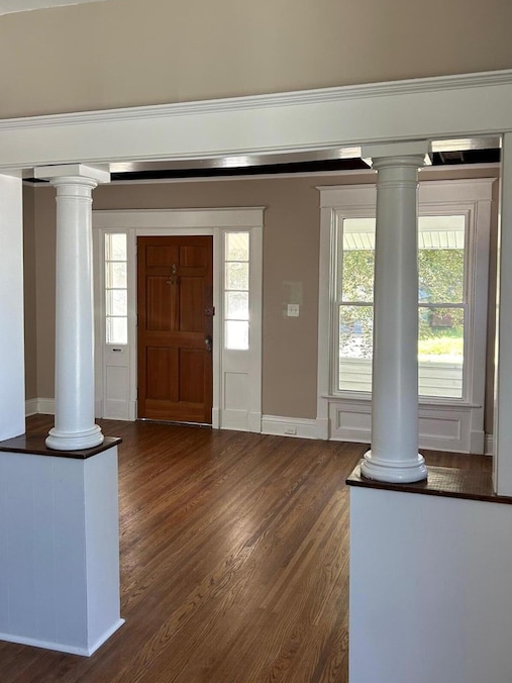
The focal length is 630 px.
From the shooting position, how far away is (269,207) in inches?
241

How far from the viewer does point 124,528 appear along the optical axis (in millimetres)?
4056

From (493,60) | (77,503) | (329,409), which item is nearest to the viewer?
(493,60)

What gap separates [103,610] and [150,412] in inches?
158

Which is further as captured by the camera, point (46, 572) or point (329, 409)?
point (329, 409)

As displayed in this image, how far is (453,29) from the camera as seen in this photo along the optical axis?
2161 millimetres

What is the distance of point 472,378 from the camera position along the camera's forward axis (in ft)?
18.3

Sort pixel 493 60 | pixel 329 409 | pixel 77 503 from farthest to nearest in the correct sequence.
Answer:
1. pixel 329 409
2. pixel 77 503
3. pixel 493 60

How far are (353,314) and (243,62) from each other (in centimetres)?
376

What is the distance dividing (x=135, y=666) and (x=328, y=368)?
373cm

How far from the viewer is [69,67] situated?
2.68m

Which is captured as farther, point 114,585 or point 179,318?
point 179,318

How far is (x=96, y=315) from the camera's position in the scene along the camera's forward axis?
6.86 meters

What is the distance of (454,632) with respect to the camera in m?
2.29

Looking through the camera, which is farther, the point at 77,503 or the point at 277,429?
the point at 277,429

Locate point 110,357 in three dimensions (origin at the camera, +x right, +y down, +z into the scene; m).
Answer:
(-1.60, 0.17, 6.89)

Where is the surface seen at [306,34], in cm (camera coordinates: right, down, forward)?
(19, -117, 233)

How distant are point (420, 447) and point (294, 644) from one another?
3283 mm

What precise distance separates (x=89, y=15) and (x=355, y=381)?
4120mm

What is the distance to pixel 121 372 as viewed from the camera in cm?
687

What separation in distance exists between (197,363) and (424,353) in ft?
7.65

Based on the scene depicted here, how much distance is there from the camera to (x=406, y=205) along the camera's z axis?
90.8 inches

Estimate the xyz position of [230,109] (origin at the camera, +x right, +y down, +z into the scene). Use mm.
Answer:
(-99, -908, 2413)
